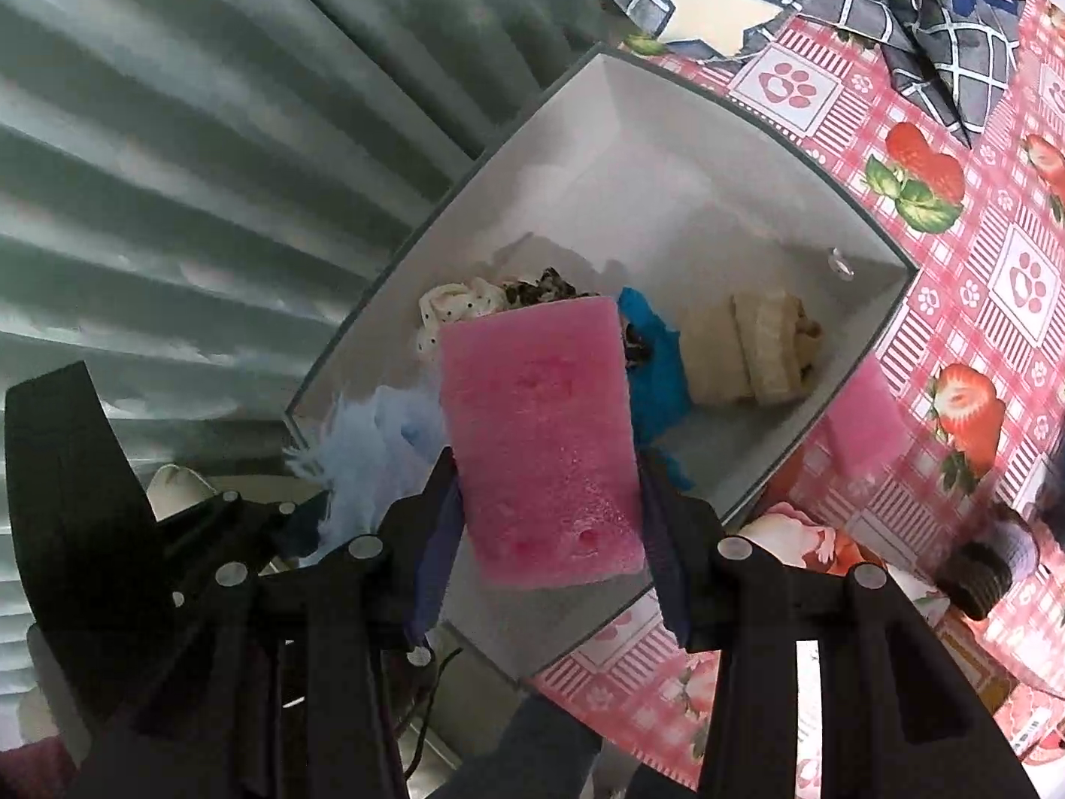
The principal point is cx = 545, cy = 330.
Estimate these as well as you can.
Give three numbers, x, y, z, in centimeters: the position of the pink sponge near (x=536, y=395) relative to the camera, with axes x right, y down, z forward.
(-0.3, 1.2, 10.3)
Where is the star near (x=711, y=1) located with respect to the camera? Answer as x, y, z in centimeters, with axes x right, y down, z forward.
(12.5, -26.5, 27.6)
